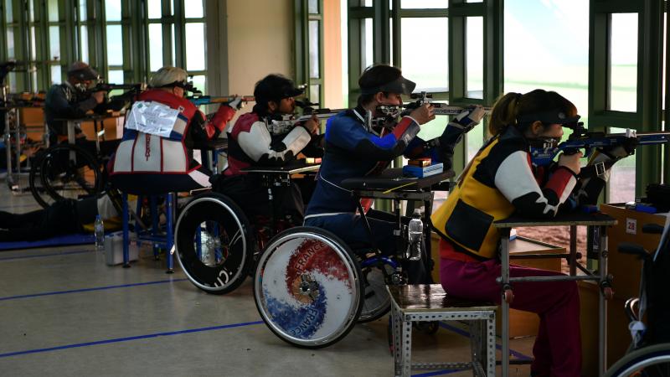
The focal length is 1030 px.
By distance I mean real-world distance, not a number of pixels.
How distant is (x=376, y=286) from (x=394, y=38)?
2.70 meters

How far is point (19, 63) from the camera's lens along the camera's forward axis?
11500mm

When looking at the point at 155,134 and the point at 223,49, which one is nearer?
the point at 155,134

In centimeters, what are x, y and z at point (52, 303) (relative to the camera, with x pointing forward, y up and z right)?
(556, -62, -153)

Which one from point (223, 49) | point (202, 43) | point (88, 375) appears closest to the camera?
point (88, 375)

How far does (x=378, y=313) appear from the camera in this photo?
473 centimetres

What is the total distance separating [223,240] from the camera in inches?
218

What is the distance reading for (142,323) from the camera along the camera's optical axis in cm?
507

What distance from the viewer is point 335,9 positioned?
345 inches

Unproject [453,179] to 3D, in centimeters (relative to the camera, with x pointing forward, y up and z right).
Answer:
(647, 6, 75)

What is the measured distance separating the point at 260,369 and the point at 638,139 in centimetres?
178

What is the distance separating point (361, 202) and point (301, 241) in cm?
46

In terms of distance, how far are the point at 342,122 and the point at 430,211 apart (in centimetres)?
54

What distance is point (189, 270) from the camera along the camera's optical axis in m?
5.70

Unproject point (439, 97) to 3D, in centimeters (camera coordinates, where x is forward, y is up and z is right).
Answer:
(664, 59, 67)

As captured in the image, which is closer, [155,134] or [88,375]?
[88,375]

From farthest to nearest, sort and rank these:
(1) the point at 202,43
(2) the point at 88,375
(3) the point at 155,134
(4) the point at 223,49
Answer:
(1) the point at 202,43 > (4) the point at 223,49 > (3) the point at 155,134 > (2) the point at 88,375

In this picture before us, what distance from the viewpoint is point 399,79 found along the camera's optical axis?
177 inches

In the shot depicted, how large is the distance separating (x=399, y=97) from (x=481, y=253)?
1.11 meters

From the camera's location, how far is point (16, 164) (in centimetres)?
1169

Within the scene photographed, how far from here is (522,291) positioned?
360 cm

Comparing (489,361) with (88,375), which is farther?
(88,375)

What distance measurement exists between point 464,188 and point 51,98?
20.6 ft
